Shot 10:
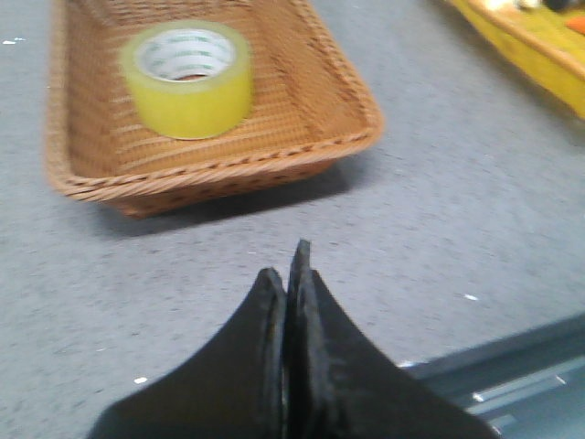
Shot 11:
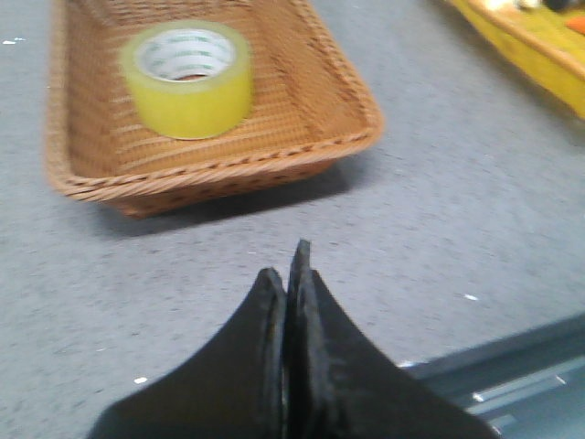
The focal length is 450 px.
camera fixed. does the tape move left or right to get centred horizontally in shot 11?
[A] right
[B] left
[A]
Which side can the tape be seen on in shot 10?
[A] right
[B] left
[B]
